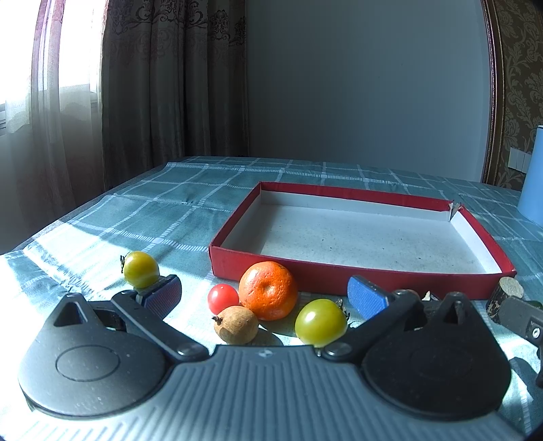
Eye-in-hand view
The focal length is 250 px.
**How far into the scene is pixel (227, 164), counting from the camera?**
Pixel (227, 164) sits about 622 mm away.

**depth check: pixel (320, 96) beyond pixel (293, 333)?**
Yes.

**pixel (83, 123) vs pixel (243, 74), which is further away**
That's pixel (243, 74).

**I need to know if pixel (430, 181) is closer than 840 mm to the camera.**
Yes.

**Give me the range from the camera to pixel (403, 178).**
Approximately 556 mm.

